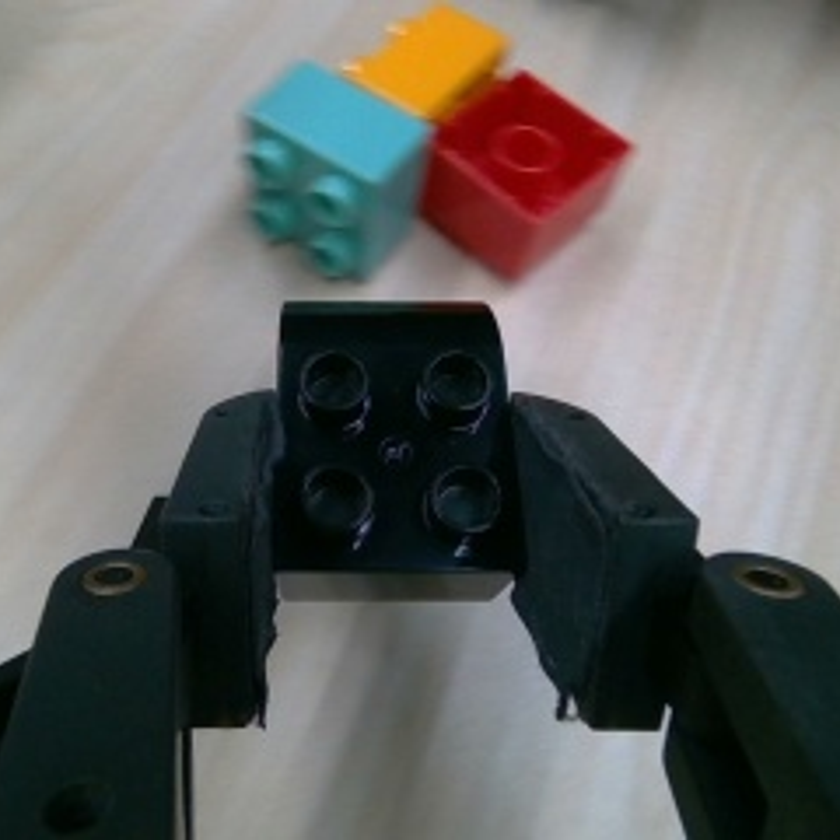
From the camera's view, compared with the red block at pixel (526, 159), is the teal brick at pixel (337, 145) right or left? left
Would the teal brick at pixel (337, 145) turn out narrow enough for fingers spreading to 1 in? No
